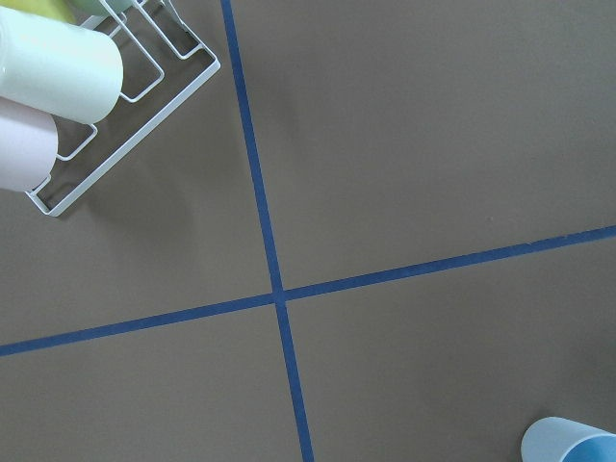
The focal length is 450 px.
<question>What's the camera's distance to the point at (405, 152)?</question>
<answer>~427 millimeters</answer>
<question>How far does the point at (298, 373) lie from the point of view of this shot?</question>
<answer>~408 millimeters</answer>
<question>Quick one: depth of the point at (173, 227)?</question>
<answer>~433 millimeters</answer>
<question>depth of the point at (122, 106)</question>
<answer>~447 millimeters</answer>
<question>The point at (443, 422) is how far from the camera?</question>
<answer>~395 millimeters</answer>
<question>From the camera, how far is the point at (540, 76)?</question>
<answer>~427 millimeters</answer>
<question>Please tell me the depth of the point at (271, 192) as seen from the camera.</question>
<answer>~431 millimeters</answer>
